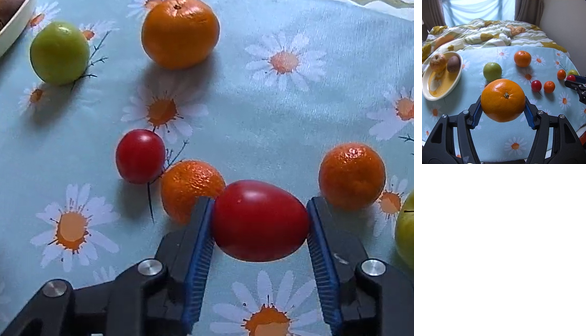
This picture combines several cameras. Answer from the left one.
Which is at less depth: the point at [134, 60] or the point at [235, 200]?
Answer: point at [235, 200]
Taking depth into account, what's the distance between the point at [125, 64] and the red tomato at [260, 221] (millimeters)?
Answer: 197
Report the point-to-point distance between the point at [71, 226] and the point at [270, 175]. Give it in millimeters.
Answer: 134
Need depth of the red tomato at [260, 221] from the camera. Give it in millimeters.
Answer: 103
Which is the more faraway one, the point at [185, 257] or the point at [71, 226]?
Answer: point at [71, 226]
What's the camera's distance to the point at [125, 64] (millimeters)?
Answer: 250
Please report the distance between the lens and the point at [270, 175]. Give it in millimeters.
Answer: 191
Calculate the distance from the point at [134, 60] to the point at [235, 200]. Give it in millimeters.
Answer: 186
